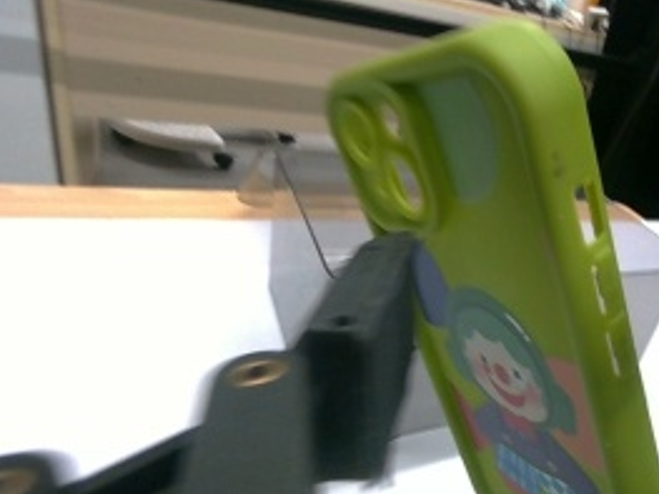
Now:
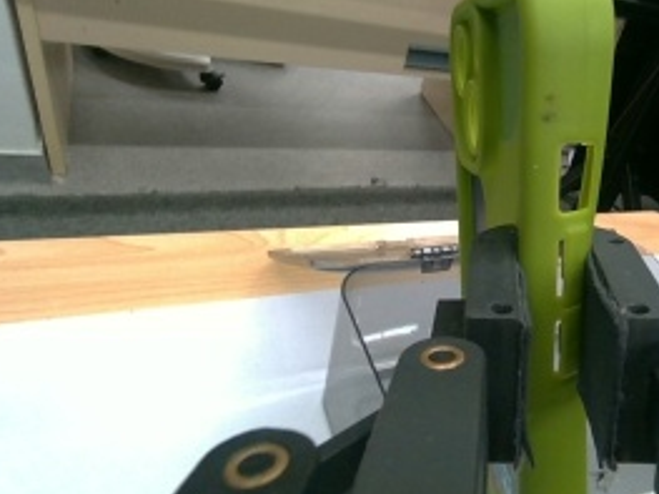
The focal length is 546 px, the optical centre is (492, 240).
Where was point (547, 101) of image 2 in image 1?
moved
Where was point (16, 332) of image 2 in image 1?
[11, 225]
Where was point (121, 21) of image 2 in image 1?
[141, 96]
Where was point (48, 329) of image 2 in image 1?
[39, 226]
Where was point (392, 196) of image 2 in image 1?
hidden
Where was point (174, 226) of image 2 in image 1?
hidden
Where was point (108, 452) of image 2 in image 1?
[76, 298]
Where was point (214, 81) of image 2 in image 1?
[226, 160]
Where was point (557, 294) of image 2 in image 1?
moved
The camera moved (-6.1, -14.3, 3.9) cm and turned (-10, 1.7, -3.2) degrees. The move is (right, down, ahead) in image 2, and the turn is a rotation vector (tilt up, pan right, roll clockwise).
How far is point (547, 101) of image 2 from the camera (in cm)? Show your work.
In image 1: it moved, so can't triangulate
Estimated depth ≈ 8.6 cm
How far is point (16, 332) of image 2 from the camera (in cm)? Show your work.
In image 1: (11, 225)
Lens distortion: small
With the camera's turn undone = (11, 225) rotated by (10, -1.7, 3.2) degrees = (-27, 97)
Parallax in y = 97 − 332 = -235 px
Pixels from centre = 97 − 240 = -143 px
Depth = (focal length × move down − pixels from centre × move ahead) / parallax = (546 × (-14.3) − (-143) × 3.9) / (-235) = (-7807.8 − (-557.7)) / (-235) = -7250.1 / (-235) = 30.9 cm
